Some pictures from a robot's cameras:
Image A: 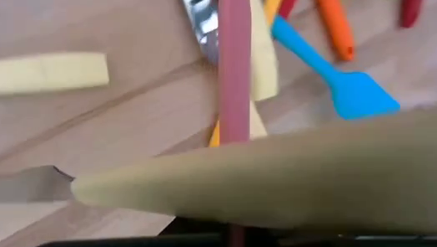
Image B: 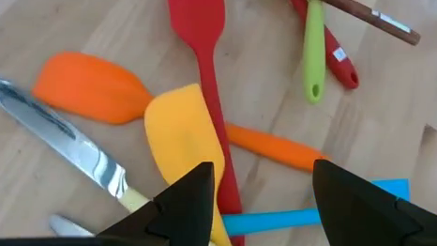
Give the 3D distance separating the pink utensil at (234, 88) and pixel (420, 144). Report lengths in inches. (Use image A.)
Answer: 1.7 inches
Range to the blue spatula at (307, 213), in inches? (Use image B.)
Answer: 7.7 inches
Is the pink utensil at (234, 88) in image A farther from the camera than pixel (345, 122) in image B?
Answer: no
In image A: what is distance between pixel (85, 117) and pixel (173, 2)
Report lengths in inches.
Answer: 3.4 inches
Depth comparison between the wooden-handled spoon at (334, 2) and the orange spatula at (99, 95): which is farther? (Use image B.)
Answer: the wooden-handled spoon
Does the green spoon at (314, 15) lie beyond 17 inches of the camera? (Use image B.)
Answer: no
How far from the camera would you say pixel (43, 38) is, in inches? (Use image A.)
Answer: 5.5 inches
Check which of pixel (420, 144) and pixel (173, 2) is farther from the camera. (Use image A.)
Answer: pixel (173, 2)
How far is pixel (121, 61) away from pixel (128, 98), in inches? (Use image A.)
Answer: 0.9 inches
